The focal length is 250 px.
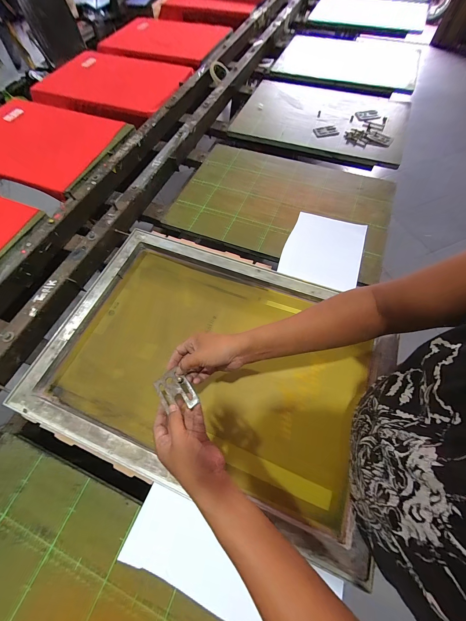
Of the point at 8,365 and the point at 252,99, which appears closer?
the point at 8,365

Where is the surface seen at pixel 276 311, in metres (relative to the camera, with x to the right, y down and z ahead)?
(0.098, 0.003, 0.569)

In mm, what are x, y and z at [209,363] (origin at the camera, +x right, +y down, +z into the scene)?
(-36, 82, 391)

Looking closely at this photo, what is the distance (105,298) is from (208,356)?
13.40 inches

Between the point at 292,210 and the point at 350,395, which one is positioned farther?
the point at 292,210

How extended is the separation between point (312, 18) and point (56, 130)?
4.328 ft

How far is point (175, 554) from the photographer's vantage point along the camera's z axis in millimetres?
403

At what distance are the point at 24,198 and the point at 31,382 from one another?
0.898 m

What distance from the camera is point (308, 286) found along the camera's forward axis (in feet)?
1.847

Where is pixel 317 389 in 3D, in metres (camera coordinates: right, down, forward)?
(0.165, 0.153, 0.486)

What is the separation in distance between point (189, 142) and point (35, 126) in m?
0.677

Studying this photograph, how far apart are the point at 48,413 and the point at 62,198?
0.709 meters

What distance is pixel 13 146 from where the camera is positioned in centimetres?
99.2

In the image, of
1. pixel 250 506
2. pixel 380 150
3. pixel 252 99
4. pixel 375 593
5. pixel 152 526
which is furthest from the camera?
pixel 252 99

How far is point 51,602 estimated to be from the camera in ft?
1.200

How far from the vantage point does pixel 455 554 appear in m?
0.191

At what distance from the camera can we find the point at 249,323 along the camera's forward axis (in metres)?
0.564

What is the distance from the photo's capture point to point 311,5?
122.0 cm

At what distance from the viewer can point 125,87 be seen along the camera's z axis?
1268 millimetres

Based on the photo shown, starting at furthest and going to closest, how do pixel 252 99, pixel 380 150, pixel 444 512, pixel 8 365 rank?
pixel 252 99 → pixel 380 150 → pixel 8 365 → pixel 444 512

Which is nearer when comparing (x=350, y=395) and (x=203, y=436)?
(x=203, y=436)

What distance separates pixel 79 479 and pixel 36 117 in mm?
1299

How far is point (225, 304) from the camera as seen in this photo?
1.881 ft
